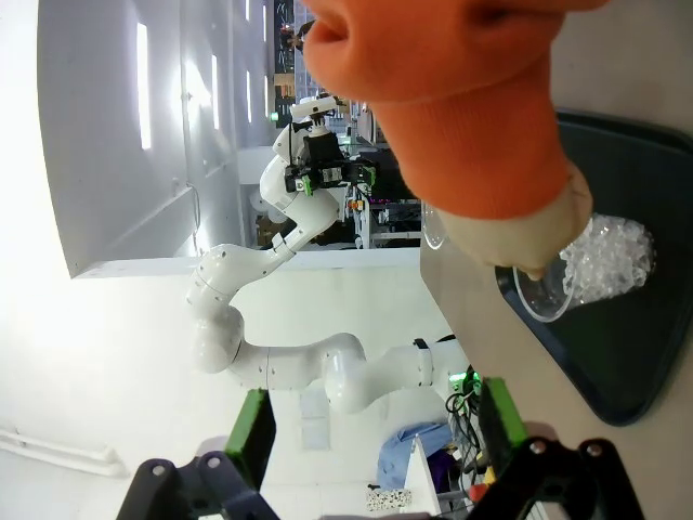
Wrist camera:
[request] What depth does the camera see the spot at pixel [14, 176] at?
[reply] 1.51 metres
[request] How far is the spot at pixel [596, 371] from me, looking through this camera?
[reply] 0.37 metres
[request] Give me the range from the camera to the spot at pixel [234, 186].
[reply] 4.72 metres
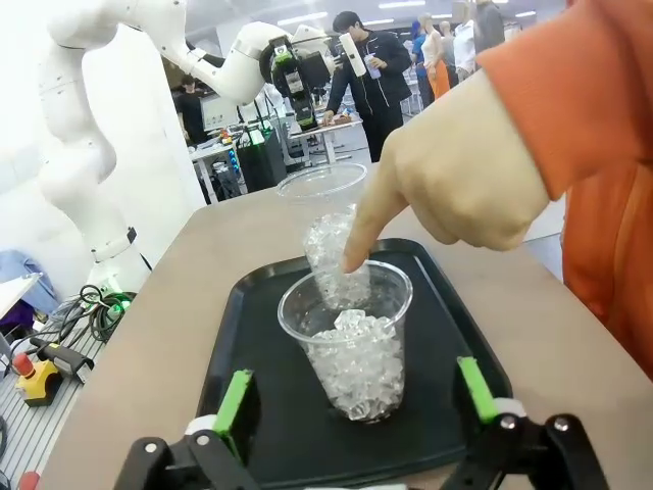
[request] What depth does the camera see the spot at pixel [536, 463] at?
[reply] 0.08 metres
[request] How far is the spot at pixel [86, 202] from me, looking through this camera?
[reply] 0.67 metres
[request] Give me the range from the camera to the spot at pixel [82, 278].
[reply] 2.01 metres
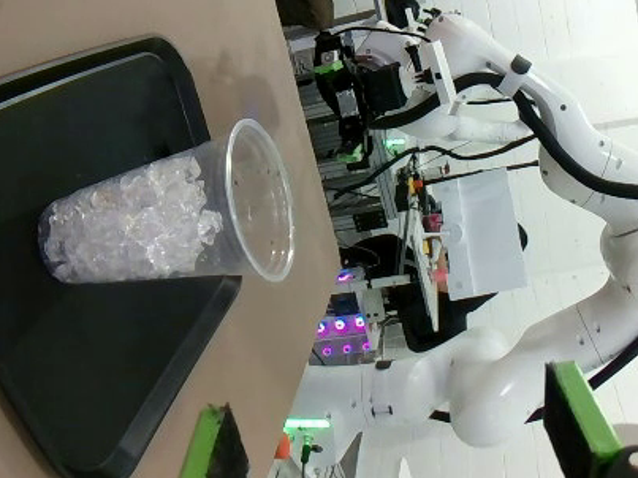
[request] What depth does the camera see the spot at pixel [565, 26] at?
[reply] 3.52 metres
[request] How far is the spot at pixel [132, 208] from me, looking through this camera?
[reply] 0.31 metres
[request] Give me the range from the camera to the spot at pixel [18, 16].
[reply] 0.33 metres
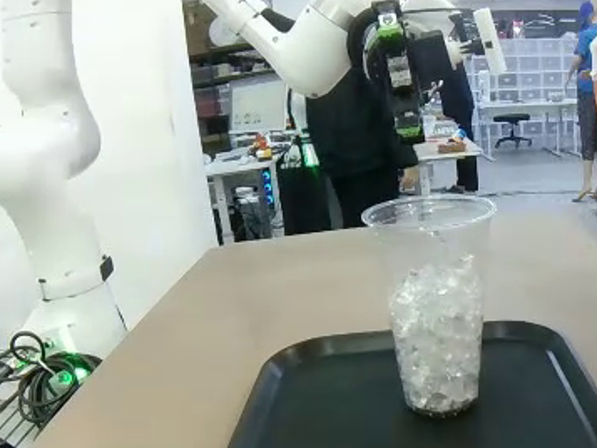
[request] What depth does the camera see the spot at pixel [517, 278] at?
[reply] 0.65 metres
[request] How far is the spot at pixel [542, 72] from me, looking through this camera?
[reply] 5.33 metres
[request] Give me the range from the camera to the spot at pixel [316, 433].
[reply] 0.41 metres
